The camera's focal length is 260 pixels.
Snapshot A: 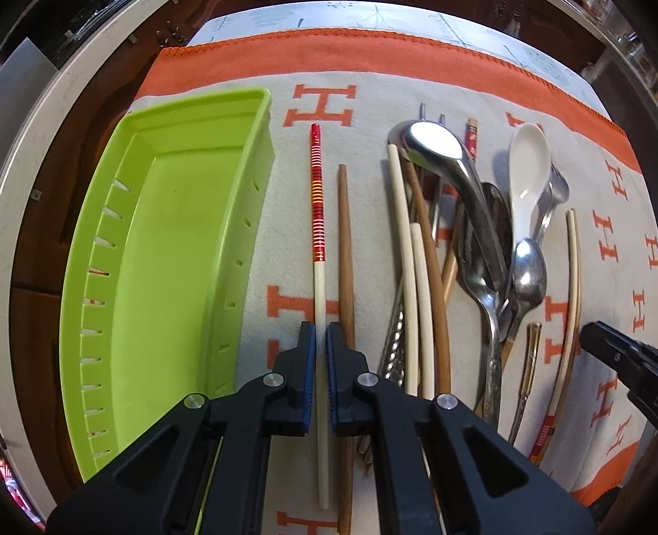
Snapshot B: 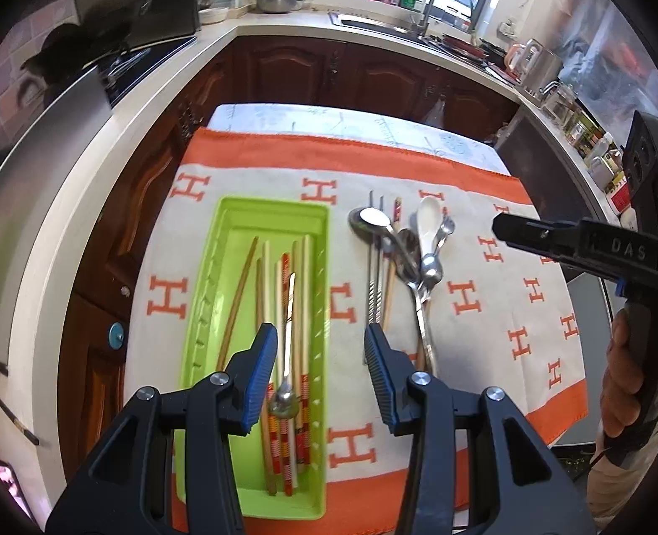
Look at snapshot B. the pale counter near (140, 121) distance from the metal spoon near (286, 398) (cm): 38.5
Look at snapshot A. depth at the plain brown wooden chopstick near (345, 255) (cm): 12.0
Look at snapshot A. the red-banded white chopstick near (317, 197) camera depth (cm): 12.6
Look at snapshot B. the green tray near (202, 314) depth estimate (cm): 21.4
